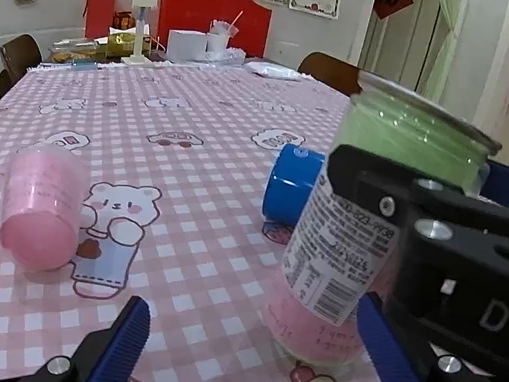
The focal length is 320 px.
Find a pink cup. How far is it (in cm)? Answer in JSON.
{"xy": [43, 209], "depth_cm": 16.2}
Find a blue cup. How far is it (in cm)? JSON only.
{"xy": [291, 191], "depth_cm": 24.2}
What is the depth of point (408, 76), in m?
2.093
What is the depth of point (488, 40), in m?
1.538
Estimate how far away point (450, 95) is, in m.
1.948
